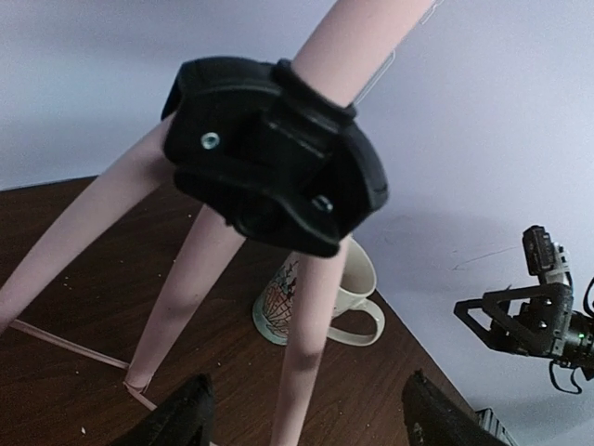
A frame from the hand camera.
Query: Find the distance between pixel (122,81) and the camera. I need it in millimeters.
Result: about 292mm
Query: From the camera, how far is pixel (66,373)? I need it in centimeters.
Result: about 20.1cm
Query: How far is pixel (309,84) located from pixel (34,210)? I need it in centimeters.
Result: about 37.8cm
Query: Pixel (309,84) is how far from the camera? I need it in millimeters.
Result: about 65mm
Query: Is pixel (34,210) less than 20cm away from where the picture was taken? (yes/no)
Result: no
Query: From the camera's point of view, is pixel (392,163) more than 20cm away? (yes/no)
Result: yes
